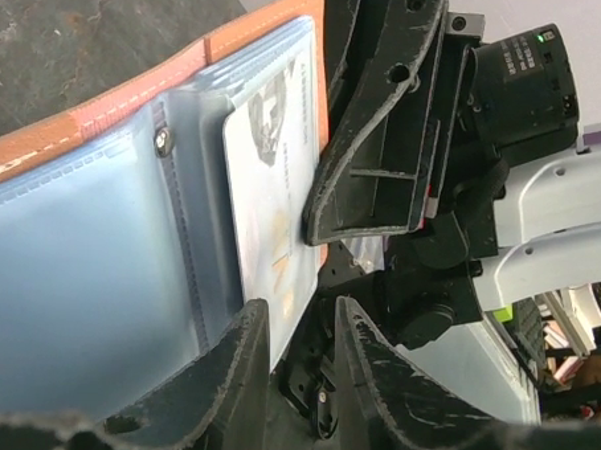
Operator: Is the white card at pixel (269, 131) less than 3 cm from where the fingers end?
Robot: No
